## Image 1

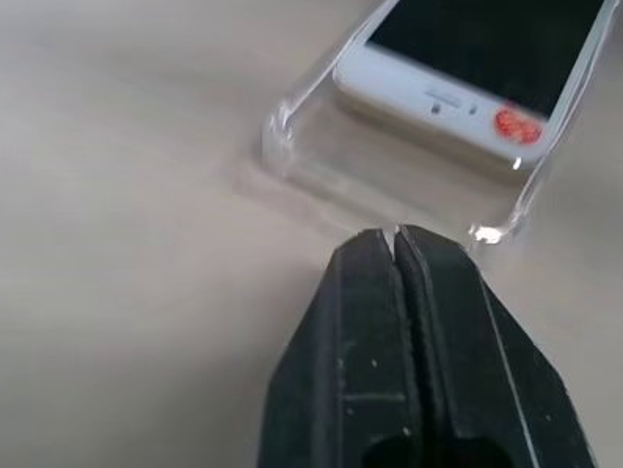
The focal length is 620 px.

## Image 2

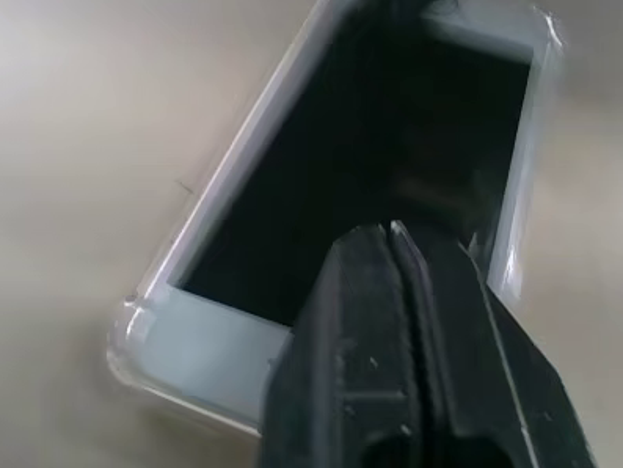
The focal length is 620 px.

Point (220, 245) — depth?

Depth: 11.4 centimeters.

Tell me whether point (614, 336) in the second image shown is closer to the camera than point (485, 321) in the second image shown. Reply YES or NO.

NO.

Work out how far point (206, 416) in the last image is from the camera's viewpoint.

That's 9.6 centimeters.

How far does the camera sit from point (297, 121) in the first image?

I'd say 14.3 centimeters.

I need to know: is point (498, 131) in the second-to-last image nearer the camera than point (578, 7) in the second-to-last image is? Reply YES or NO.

YES.

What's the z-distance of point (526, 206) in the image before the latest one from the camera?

Roughly 13.3 centimeters from the viewpoint.

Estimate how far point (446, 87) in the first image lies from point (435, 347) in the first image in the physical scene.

Somewhere around 9.8 centimeters.

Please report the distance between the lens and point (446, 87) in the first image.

The depth is 14.8 centimeters.

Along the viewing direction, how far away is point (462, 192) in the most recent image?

It's 12.3 centimeters away.

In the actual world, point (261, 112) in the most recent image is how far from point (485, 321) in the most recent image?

Looks like 8.1 centimeters.

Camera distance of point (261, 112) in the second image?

I'd estimate 13.3 centimeters.

